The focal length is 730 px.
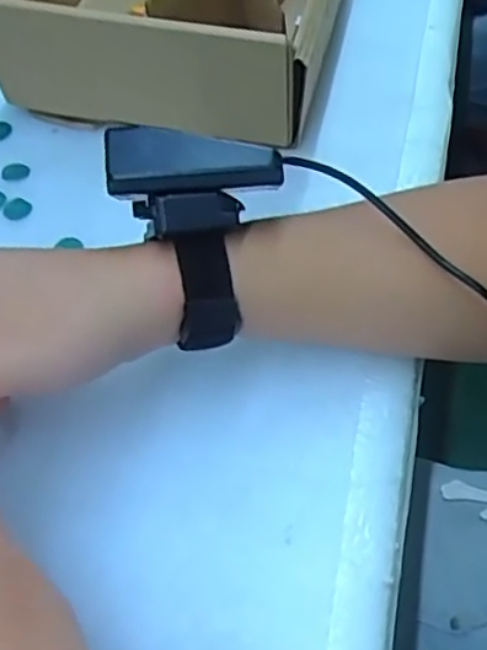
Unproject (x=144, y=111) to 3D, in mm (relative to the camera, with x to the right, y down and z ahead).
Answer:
(-59, -129, 450)

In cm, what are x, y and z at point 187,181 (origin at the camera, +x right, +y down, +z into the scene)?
(-2.2, -5.7, 29.4)

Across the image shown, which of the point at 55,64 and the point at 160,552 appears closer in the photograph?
the point at 160,552

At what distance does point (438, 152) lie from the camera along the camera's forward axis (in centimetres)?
43.2

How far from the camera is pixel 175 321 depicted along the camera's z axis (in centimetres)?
30.6

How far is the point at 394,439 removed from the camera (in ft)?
1.096

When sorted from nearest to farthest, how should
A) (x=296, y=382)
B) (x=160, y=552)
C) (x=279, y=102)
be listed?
(x=160, y=552) → (x=296, y=382) → (x=279, y=102)

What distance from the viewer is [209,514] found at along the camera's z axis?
32.3cm

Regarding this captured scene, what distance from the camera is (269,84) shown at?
406 millimetres

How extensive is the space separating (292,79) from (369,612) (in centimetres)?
27.1

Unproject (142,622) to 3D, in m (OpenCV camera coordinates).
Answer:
(-0.041, 0.122, 0.302)

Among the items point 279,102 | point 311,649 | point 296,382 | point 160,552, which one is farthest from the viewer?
point 279,102

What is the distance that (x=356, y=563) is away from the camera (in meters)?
0.304

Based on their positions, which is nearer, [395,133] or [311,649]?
[311,649]

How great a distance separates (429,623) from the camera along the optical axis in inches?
20.08

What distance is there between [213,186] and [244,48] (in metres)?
0.131

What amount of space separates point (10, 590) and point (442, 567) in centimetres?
36.0

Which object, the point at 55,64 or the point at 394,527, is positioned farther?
the point at 55,64

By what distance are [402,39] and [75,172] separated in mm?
227

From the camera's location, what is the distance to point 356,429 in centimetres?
33.7

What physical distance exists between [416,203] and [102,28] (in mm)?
194

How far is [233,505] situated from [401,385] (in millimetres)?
98

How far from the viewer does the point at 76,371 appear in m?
0.295
